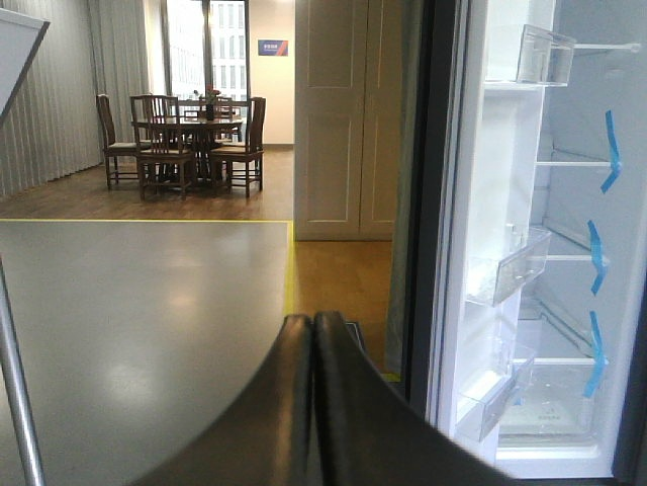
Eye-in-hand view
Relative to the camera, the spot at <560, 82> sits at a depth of 952mm.
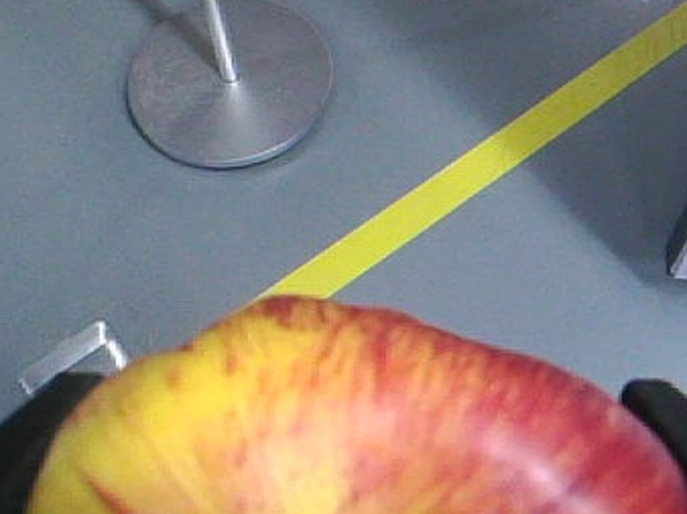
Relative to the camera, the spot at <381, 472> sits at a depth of 89mm.
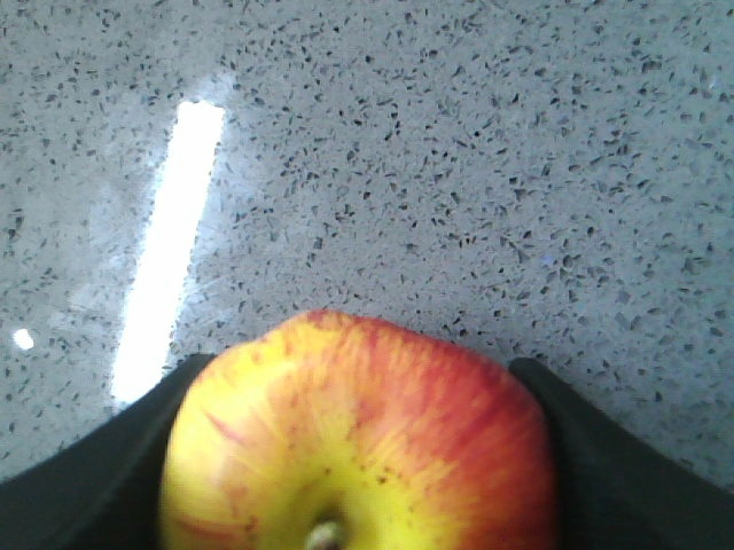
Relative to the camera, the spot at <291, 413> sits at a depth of 84mm.
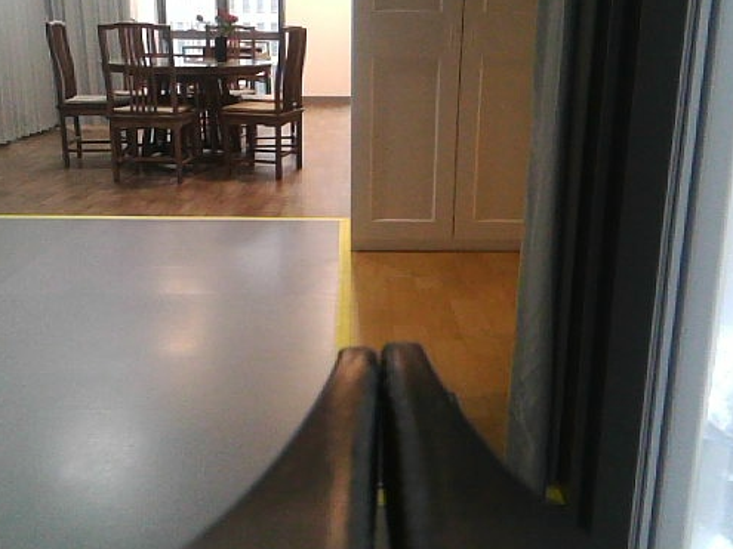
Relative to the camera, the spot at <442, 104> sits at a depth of 3269mm.
